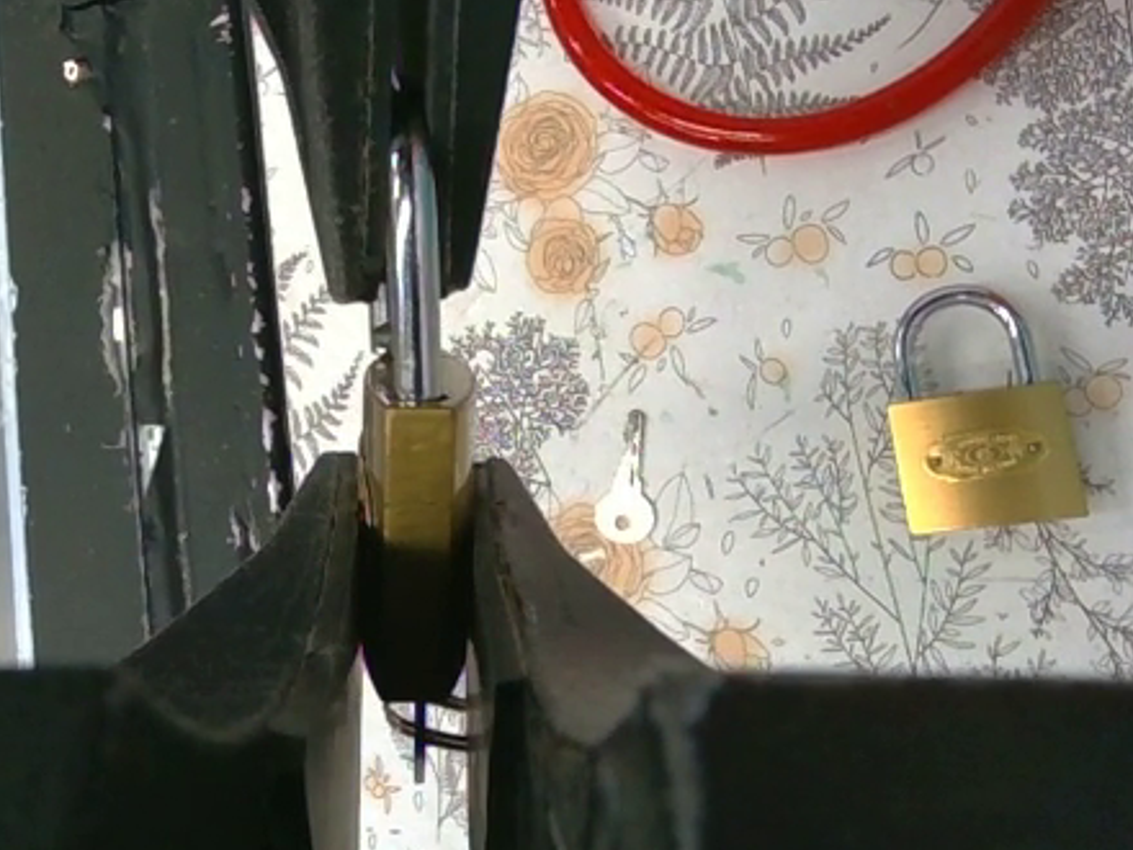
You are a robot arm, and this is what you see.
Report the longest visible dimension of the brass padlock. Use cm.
7.1cm

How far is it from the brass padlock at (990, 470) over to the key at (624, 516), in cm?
11.2cm

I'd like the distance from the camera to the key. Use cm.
37.3cm

